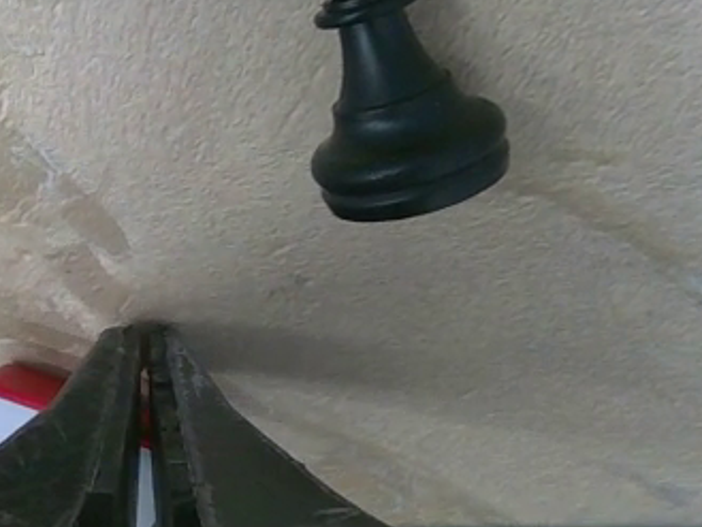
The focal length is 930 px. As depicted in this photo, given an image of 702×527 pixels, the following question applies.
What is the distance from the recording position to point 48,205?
13.3 centimetres

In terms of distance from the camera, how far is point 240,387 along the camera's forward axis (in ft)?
0.496

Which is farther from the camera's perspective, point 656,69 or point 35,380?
point 35,380

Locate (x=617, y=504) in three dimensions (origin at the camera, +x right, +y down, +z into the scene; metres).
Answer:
(0.039, 0.036, 0.153)

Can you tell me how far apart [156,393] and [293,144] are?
1.50 inches

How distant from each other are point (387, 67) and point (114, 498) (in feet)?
0.169

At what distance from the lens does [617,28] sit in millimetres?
105

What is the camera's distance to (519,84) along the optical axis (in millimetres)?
111

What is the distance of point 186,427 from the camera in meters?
0.101

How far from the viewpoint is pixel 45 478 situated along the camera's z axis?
0.082m

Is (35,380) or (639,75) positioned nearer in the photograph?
(639,75)

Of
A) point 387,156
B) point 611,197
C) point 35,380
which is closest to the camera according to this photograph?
point 387,156

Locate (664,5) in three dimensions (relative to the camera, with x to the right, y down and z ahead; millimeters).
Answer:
(31, -27, 103)

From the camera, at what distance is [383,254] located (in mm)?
129

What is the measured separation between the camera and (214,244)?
133 millimetres

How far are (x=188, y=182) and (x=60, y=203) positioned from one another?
0.070 ft

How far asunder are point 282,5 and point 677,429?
8.1 cm

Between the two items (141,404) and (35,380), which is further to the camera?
(35,380)

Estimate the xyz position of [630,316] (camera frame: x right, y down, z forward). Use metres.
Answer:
(0.035, 0.007, 0.129)

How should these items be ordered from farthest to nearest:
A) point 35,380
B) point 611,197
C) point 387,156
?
1. point 35,380
2. point 611,197
3. point 387,156

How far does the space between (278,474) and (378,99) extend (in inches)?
1.56

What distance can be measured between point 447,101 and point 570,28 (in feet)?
0.056

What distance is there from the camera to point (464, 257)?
12.7 cm
